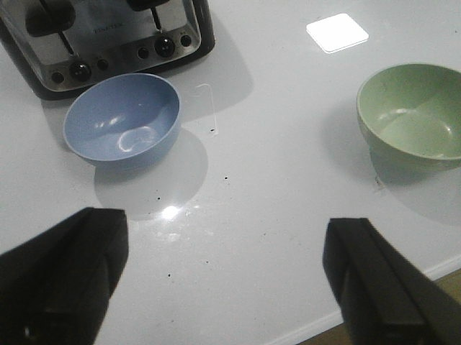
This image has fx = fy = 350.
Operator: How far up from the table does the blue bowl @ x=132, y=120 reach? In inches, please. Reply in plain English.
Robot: It stands 2.3 inches high.
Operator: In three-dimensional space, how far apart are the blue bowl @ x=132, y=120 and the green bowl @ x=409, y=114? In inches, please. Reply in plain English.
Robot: Estimated: 13.4 inches.
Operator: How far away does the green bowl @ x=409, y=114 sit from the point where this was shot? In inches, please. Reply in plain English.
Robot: About 16.4 inches.
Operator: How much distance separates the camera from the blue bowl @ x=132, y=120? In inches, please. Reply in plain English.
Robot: The camera is 18.1 inches from the blue bowl @ x=132, y=120.
